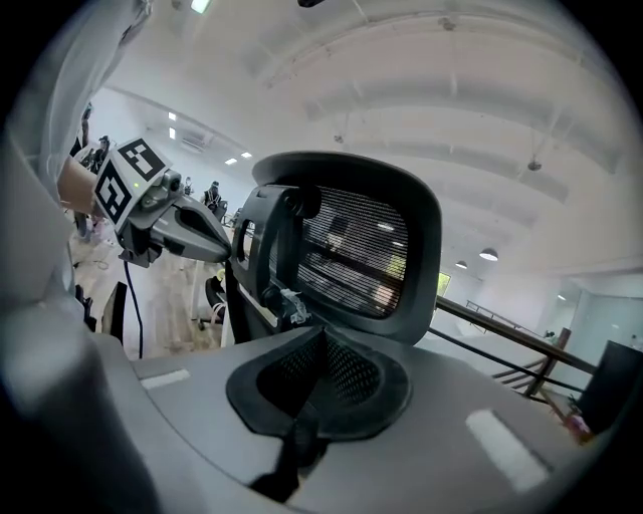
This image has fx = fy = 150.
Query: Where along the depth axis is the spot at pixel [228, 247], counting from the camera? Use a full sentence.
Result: The image puts the spot at pixel [228, 247] at a depth of 19 cm.
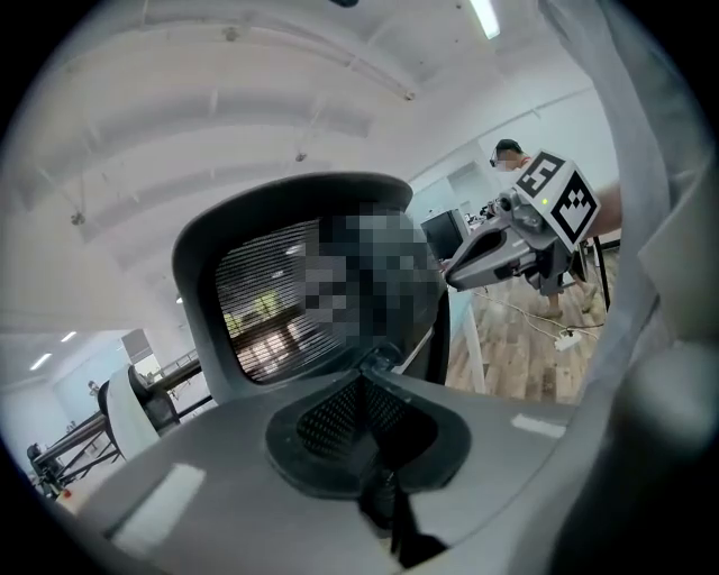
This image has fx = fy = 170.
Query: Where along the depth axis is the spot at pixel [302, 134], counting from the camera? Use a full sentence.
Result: The image puts the spot at pixel [302, 134] at a depth of 234 cm.
